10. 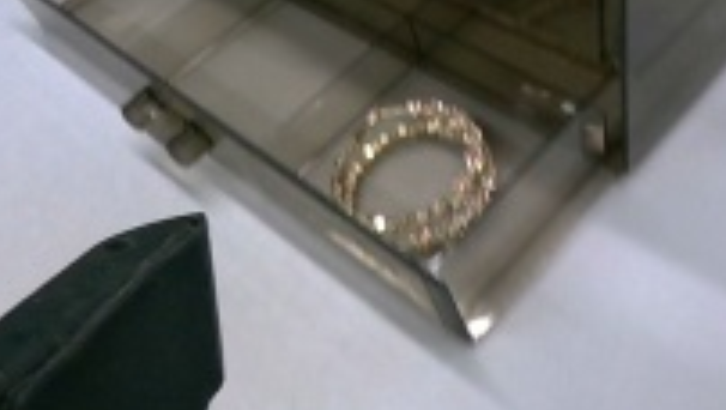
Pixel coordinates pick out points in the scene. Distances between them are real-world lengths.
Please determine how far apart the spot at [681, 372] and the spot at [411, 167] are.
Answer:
about 9.5 centimetres
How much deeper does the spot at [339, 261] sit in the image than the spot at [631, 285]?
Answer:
about 3.1 centimetres
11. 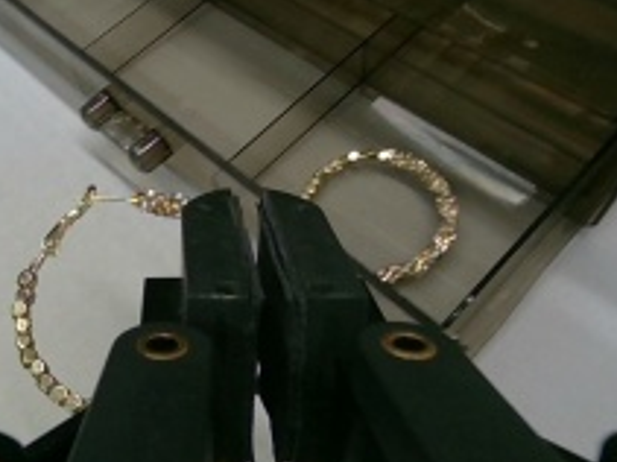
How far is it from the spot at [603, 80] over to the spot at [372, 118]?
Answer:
about 7.1 centimetres
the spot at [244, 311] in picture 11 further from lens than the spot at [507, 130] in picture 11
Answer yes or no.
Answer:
no
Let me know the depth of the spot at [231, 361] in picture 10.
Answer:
about 20.5 centimetres
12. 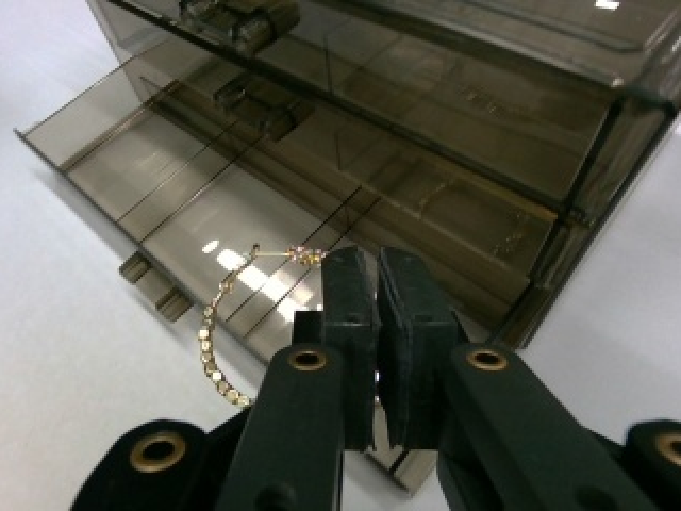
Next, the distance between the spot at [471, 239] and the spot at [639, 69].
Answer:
about 6.6 centimetres
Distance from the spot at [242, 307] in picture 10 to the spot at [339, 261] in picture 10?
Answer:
about 2.8 centimetres
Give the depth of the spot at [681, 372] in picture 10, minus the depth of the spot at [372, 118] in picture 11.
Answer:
-4.1 centimetres
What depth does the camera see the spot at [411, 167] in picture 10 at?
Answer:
about 22.6 centimetres
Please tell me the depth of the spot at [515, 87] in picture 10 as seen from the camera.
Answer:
about 23.2 centimetres
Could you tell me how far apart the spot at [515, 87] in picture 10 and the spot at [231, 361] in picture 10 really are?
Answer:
about 11.1 centimetres
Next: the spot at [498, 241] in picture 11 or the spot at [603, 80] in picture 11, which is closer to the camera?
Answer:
the spot at [603, 80] in picture 11
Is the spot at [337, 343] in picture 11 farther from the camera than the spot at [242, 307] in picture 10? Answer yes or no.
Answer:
no
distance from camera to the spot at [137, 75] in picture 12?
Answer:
about 23.0 centimetres
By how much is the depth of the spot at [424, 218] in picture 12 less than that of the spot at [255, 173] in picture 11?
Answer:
4.9 centimetres
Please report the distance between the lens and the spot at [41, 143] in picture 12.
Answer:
about 21.6 centimetres
